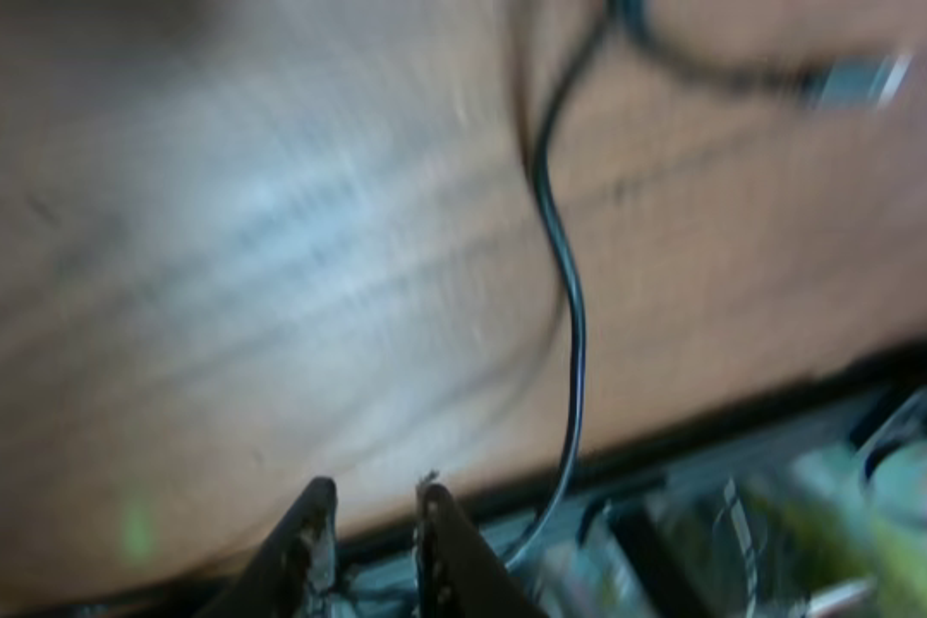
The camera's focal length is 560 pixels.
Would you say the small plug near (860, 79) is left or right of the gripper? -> Right.
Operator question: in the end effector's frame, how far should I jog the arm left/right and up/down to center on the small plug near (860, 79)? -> Right 13.8 centimeters, up 6.2 centimeters.
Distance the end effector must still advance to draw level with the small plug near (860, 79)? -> Approx. 10.2 centimeters.
